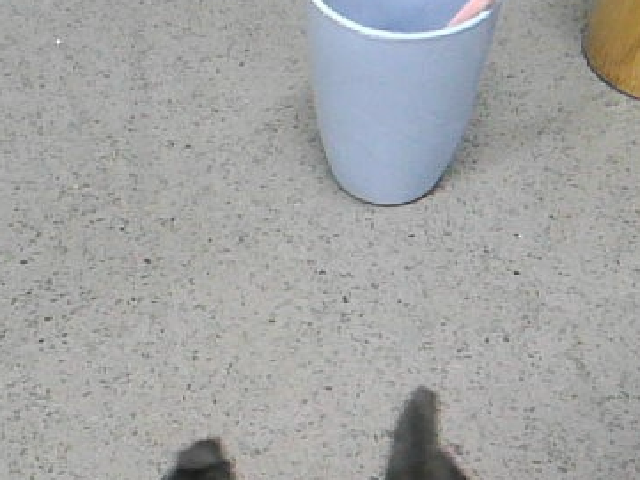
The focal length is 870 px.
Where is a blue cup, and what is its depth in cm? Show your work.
Pixel: (396, 75)
Endpoints: (312, 62), (483, 62)
Apparent size = 483 - 312 = 171 px
True size: about 6.7 cm
Distance = focal length * true size / apparent size = 870 * 6.7 / 171 = 34.1 cm
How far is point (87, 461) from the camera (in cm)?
33.0
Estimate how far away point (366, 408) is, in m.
0.344
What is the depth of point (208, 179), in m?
0.414
